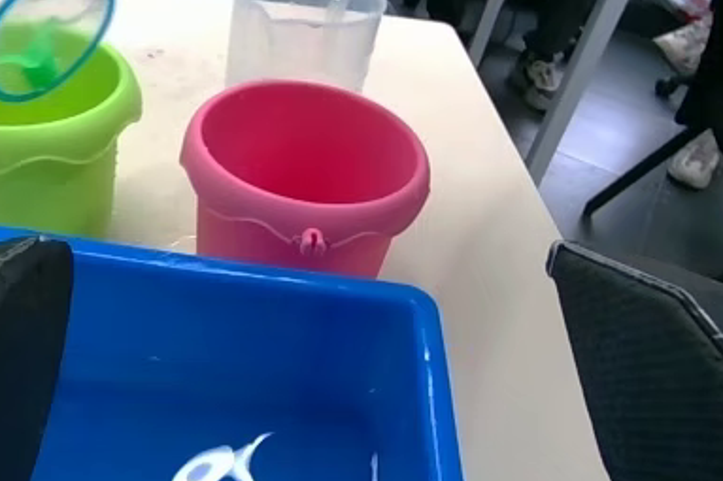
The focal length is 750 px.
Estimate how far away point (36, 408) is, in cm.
8.3
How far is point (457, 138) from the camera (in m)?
0.545
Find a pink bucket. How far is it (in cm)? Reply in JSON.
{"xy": [357, 183], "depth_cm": 36.2}
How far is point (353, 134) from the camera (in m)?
0.358
